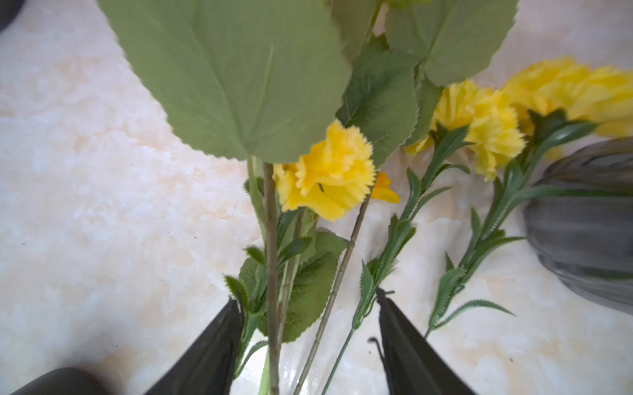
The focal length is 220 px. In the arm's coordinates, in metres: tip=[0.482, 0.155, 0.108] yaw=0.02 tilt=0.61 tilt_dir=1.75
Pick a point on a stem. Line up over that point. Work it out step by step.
Stem: pixel (317, 343)
Going straight down, the gripper lands at: (321, 275)
Offset right in the picture ≈ -0.004 m
Offset up in the picture ≈ -0.055 m
Picture right, in the arm's axes = (cos(yaw), sin(yaw)) = (cos(0.02), sin(0.02)) = (1.000, 0.020)
Picture up, in the arm's axes = (-sin(yaw), cos(yaw)) = (-0.020, 1.000)
Move = offset right × picture right + offset up × picture up = -0.004 × (1.000, 0.020) + (-0.055) × (-0.020, 1.000) = (-0.003, -0.055) m
New position = tip + move = (0.482, 0.155) + (-0.003, -0.055) = (0.479, 0.100) m
Distance to move = √((-0.003)² + (-0.055)²) = 0.055 m
Lined up before the move (within 0.02 m)? 0.055 ≥ 0.02, so no
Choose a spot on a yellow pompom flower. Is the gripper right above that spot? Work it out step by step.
Yellow pompom flower: pixel (473, 106)
Going straight down, the gripper lands at: (321, 275)
Offset right in the picture ≈ 0.096 m
Offset up in the picture ≈ 0.103 m
Picture right, in the arm's axes = (cos(yaw), sin(yaw)) = (cos(0.02), sin(0.02)) = (1.000, 0.020)
Picture up, in the arm's axes = (-sin(yaw), cos(yaw)) = (-0.020, 1.000)
Move = offset right × picture right + offset up × picture up = 0.096 × (1.000, 0.020) + 0.103 × (-0.020, 1.000) = (0.094, 0.105) m
New position = tip + move = (0.482, 0.155) + (0.094, 0.105) = (0.576, 0.260) m
Distance to move = √(0.094² + 0.105²) = 0.141 m
Lined up (within 0.02 m)? 0.141 ≥ 0.02, so no
